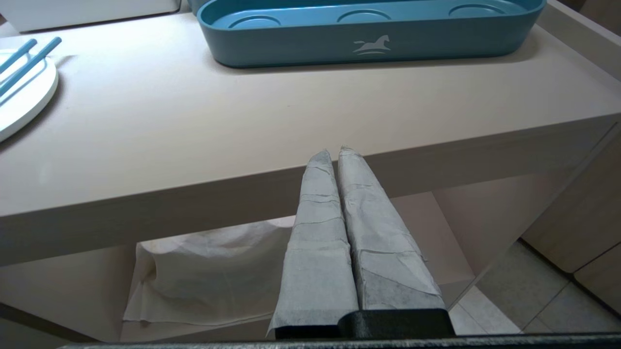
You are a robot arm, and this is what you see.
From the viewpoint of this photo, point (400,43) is 35.7 cm away.
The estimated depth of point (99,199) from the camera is 27.0 cm.
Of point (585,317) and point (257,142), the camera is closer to point (257,142).
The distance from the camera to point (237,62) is 38.0 cm.
